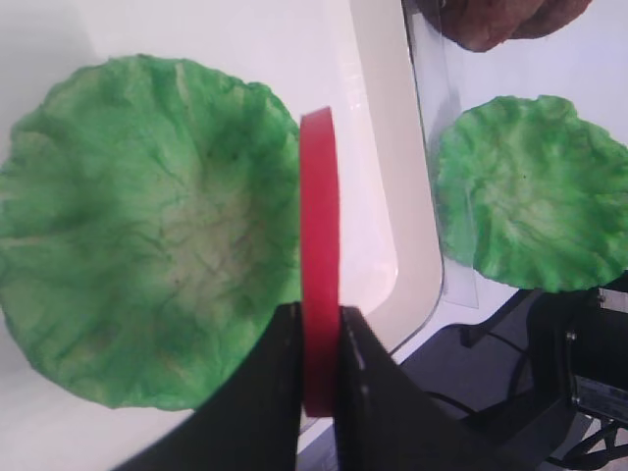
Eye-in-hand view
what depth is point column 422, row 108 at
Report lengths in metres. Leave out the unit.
0.255
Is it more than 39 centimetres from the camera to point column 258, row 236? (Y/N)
N
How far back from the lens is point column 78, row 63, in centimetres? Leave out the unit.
15.6
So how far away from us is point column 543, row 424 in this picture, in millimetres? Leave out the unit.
456
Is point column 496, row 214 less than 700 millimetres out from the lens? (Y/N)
Y
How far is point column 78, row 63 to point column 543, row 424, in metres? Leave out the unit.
0.485
